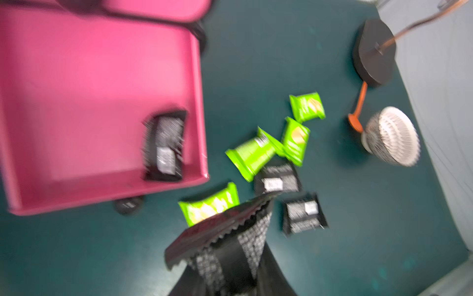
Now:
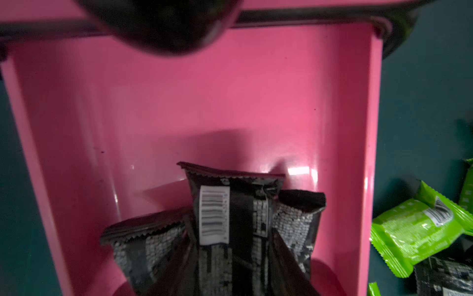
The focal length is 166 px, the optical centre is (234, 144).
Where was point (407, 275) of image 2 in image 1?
[251, 180]
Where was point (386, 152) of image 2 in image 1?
[245, 114]
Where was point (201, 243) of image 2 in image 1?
moved
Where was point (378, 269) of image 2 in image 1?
[238, 179]
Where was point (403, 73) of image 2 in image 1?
[256, 71]
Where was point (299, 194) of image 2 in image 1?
[167, 111]
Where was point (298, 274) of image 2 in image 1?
on the gripper
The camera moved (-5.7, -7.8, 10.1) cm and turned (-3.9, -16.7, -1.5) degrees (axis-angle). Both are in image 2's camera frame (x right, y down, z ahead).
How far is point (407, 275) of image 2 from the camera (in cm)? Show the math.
In image 1: (251, 180)
Lens distortion: small, but non-square pixels can throw off triangulation
Depth by eye: about 15.0 cm
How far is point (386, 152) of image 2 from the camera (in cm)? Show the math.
In image 1: (245, 114)
Lens distortion: small
Corrected for the turn = (245, 114) rotated by (3.9, 16.7, 1.5) degrees = (298, 101)
Disparity in x = 298 - 386 = -88 px
Pixels from centre = 298 - 234 = 64 px
Depth = (focal length * move right - pixels from centre * move ahead) / disparity = (166 * (-5.7) - 64 * 10.1) / (-88) = (-946.2 - 646.4) / (-88) = -1592.6 / (-88) = 18.1 cm
